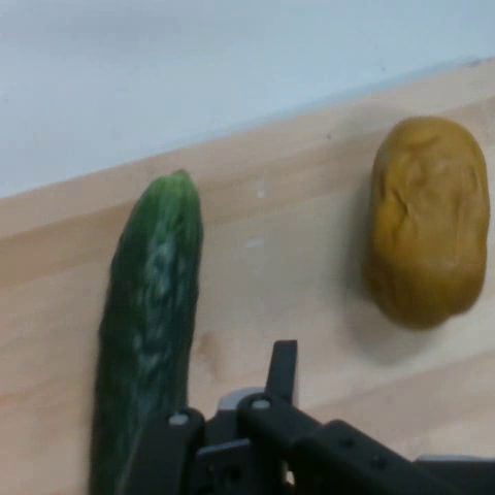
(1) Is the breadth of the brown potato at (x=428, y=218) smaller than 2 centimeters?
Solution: nope
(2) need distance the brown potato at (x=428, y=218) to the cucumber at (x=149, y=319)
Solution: about 12.1 centimeters
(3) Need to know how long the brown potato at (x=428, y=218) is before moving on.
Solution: about 9.6 centimeters
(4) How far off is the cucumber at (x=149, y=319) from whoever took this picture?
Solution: about 25.2 centimeters
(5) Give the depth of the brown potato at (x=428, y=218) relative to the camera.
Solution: about 25.8 centimeters
